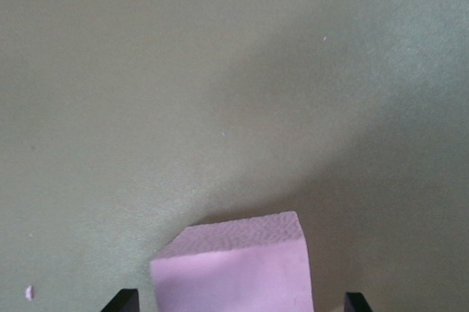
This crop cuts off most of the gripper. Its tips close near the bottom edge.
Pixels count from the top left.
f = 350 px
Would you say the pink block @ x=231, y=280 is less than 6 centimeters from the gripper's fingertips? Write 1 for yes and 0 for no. 1
